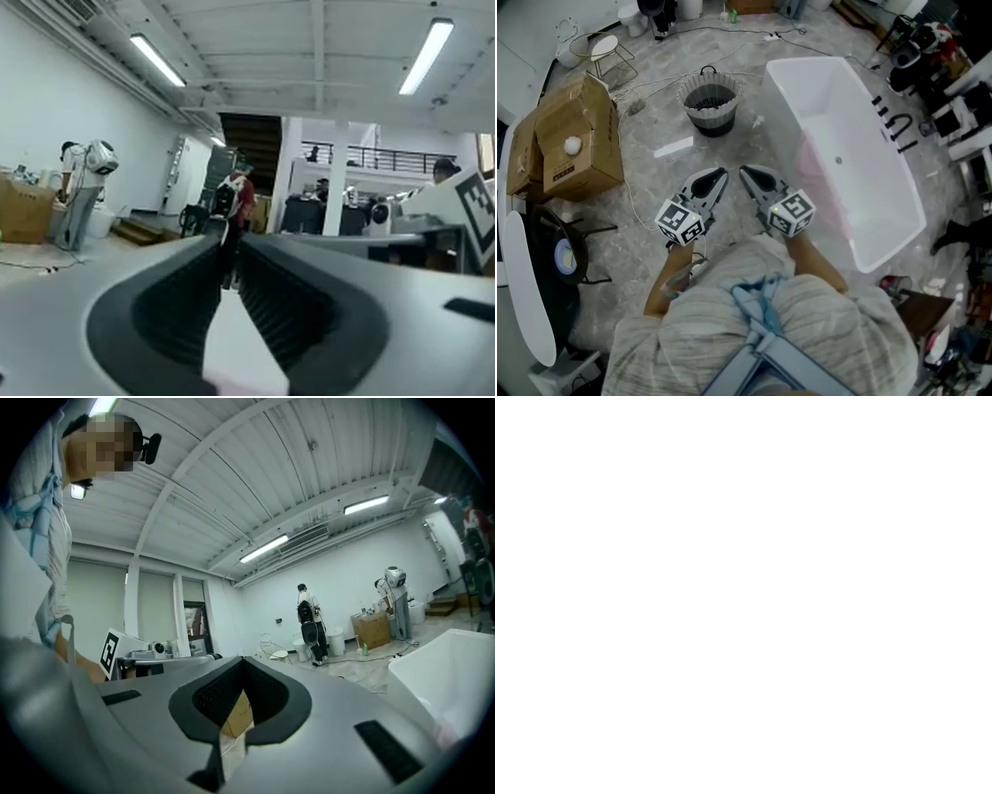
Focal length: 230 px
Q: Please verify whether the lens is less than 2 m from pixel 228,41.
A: No
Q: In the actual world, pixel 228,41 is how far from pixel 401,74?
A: 2.30 m
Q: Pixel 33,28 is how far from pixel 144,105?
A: 2.56 m
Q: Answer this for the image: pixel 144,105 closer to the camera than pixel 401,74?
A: No
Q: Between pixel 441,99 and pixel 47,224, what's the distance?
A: 4.82 m
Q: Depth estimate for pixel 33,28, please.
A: 1.72 m
